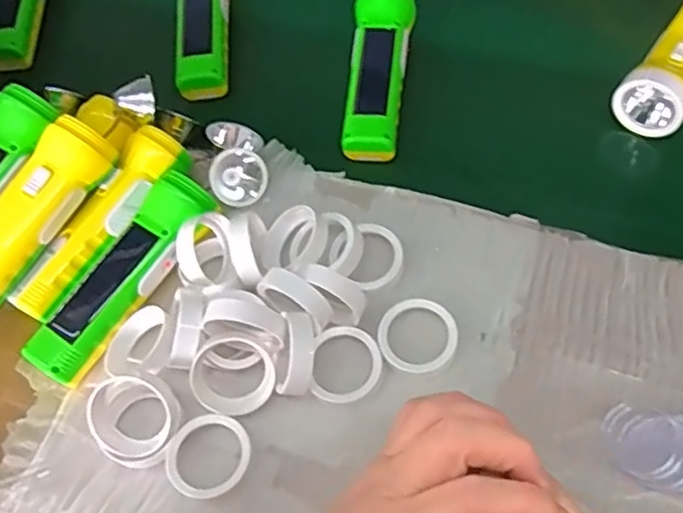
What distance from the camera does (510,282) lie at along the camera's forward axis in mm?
453

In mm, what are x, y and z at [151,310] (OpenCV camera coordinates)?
(-135, 39, 474)

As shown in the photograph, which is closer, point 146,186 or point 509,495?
point 509,495

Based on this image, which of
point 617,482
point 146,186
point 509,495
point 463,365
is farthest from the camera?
point 146,186

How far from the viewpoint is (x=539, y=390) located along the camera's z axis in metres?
0.422

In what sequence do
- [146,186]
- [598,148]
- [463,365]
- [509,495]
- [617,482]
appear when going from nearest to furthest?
[509,495], [617,482], [463,365], [146,186], [598,148]

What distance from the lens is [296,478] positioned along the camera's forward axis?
1.364 feet

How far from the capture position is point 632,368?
1.365 feet

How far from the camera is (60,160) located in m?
0.466

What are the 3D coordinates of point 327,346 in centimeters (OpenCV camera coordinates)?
(-1.0, 6.2, 45.1)

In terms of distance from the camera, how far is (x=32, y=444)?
44.4 centimetres

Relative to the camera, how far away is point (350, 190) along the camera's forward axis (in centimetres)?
50.5

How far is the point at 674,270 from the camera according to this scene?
0.441 m

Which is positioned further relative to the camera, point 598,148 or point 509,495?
point 598,148

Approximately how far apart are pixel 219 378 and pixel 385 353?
0.117 meters

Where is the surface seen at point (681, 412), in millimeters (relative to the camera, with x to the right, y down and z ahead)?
(211, 96, 397)

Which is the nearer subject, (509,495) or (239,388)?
(509,495)

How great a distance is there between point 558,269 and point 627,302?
5.0cm

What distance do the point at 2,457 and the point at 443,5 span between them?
0.532 metres

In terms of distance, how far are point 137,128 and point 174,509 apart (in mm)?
278

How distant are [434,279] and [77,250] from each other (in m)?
0.254

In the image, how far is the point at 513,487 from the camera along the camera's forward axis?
256 millimetres

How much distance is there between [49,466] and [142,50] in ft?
1.488
